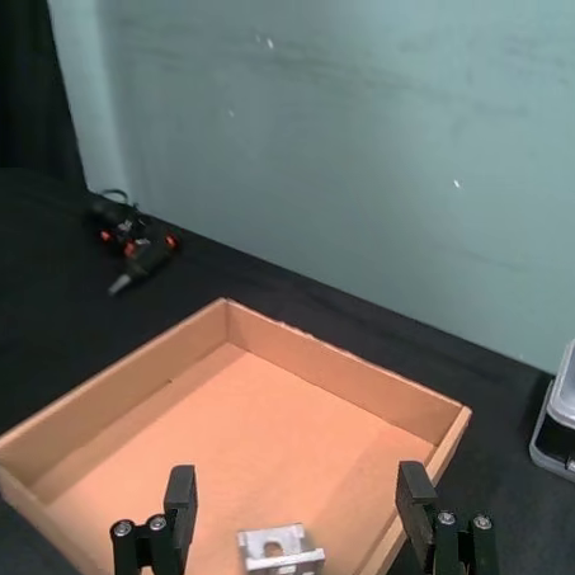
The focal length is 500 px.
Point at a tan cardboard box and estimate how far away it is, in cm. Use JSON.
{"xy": [295, 430], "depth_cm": 33.7}
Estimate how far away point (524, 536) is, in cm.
27.8
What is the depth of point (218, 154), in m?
0.91
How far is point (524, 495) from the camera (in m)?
0.30
